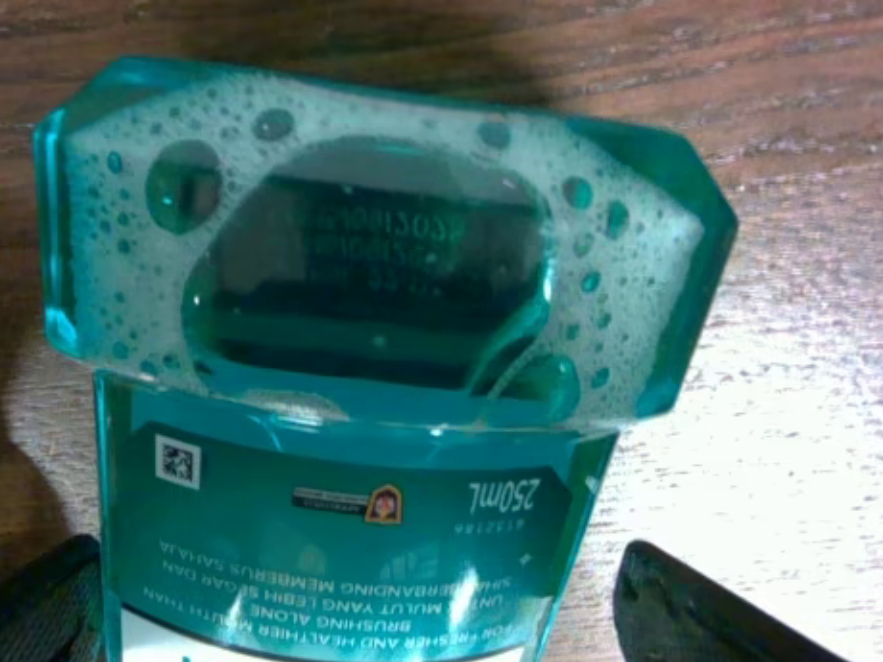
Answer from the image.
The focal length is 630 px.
Prompt: Give the lateral move that would center the gripper on the bottle.
Response: 0.002 m right.

Prompt: The bottle relative to the end effector axis, up/down, as seen from the wrist camera?
Response: Just 0.052 m up.

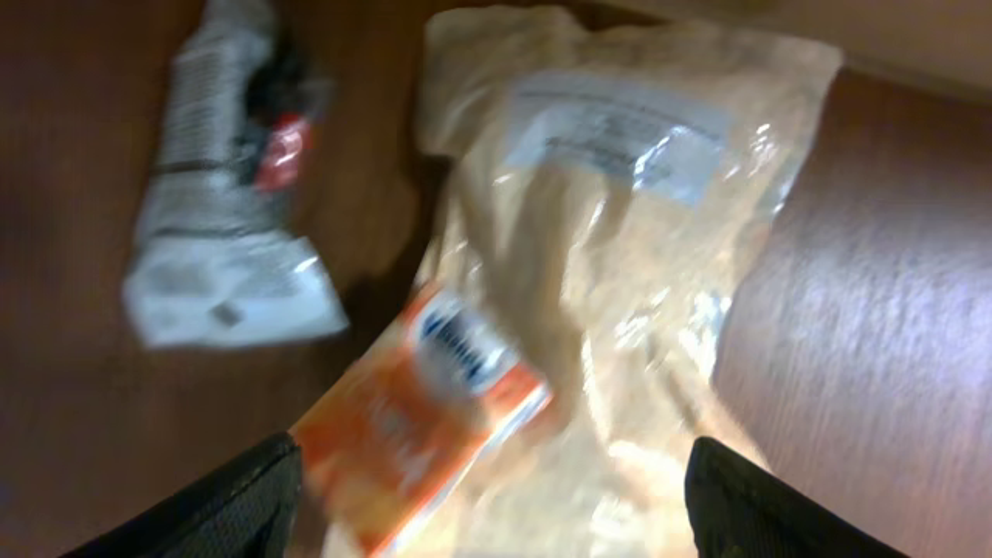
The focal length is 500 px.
Prompt: Give the lateral move that would center the gripper on the snack bag at <425, 405>.
Response: 0.020 m left.

Prompt: The pale plastic bag at <622, 134> relative to the end effector axis, up/down, as seen from the wrist camera?
Response: Just 0.045 m up.

